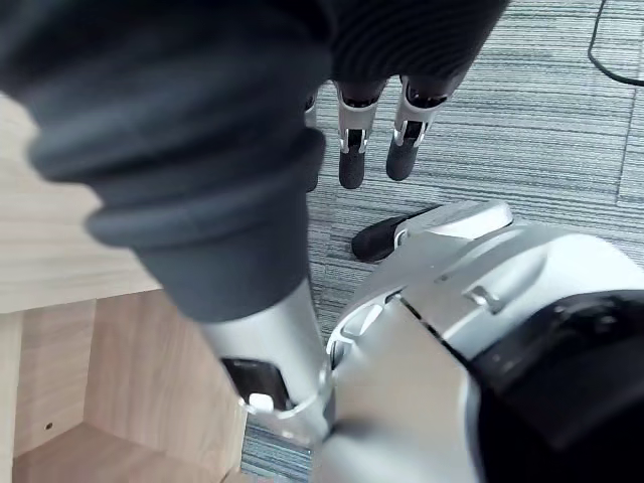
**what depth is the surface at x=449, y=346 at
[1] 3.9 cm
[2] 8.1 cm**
[2]

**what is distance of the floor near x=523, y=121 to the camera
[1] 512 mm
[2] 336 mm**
[1]

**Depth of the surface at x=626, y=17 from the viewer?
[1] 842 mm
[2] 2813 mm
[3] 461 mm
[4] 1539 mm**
[3]

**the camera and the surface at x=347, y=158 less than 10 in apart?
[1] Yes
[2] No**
[1]

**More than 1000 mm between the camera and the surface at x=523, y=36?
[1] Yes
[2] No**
[2]

